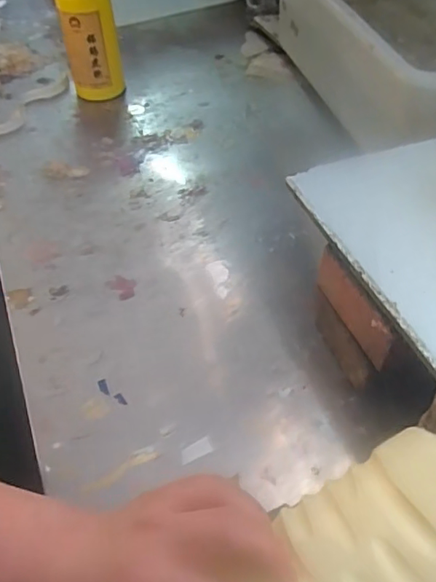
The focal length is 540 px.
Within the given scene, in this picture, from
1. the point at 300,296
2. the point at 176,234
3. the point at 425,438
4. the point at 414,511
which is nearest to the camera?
the point at 414,511

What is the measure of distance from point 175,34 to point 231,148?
335 mm

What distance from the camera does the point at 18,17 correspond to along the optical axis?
102.6 cm

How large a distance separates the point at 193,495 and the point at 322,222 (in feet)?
0.93

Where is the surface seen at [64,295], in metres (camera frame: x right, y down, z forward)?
(-0.167, 0.005, 0.598)

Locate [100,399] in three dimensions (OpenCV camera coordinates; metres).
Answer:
(-0.110, 0.101, 0.513)

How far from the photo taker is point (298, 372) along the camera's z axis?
53.4cm

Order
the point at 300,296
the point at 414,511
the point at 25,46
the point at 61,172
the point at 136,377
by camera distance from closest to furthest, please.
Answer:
the point at 414,511
the point at 136,377
the point at 300,296
the point at 61,172
the point at 25,46

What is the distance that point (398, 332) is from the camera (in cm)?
42.4

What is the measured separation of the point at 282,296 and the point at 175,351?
13.4cm

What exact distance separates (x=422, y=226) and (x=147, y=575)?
0.35 metres

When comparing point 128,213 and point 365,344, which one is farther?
point 128,213

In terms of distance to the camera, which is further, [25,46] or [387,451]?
[25,46]

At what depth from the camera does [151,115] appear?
83.8 cm

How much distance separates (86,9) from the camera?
2.415 feet

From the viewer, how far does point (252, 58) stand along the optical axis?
94.8 centimetres

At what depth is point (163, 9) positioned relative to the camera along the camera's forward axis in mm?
1046

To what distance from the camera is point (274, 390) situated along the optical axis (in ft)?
1.71

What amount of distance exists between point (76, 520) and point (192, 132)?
61.4cm

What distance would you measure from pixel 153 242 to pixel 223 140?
9.43 inches

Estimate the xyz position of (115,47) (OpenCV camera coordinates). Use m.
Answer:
(-0.149, -0.353, 0.787)

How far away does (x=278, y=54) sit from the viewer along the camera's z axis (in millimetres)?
962

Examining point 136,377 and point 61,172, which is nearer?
point 136,377
